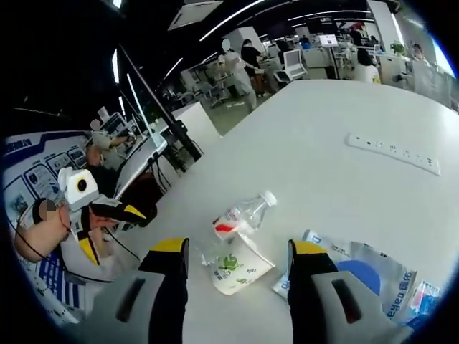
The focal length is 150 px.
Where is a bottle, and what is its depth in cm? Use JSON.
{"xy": [244, 218], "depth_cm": 23.0}
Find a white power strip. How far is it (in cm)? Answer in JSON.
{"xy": [353, 140], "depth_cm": 29.0}
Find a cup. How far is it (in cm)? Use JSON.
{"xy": [238, 268], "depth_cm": 17.0}
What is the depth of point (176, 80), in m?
4.166
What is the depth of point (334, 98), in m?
0.460
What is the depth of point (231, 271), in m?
0.171
